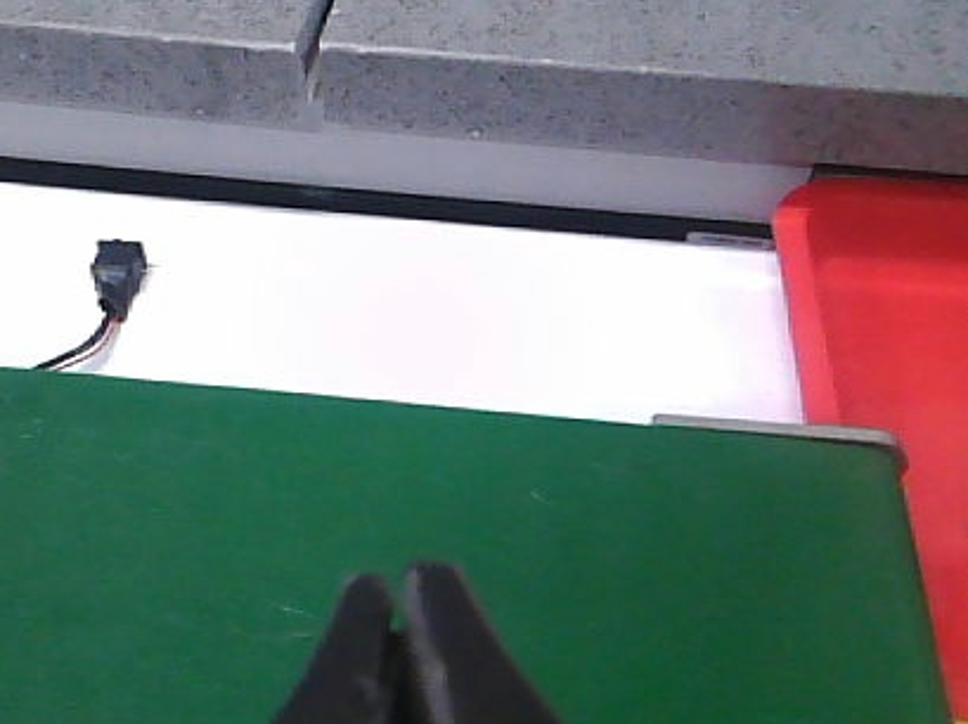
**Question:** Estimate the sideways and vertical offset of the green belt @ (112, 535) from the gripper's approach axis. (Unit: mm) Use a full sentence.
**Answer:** The in-plane displacement from the gripper axis to the green belt @ (112, 535) amounts to 88 millimeters left and 105 millimeters down.

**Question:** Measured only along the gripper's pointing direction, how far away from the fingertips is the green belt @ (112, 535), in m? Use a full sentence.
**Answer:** In the pointing direction, the distance still to close between the jaws and the green belt @ (112, 535) is 0.208 meters.

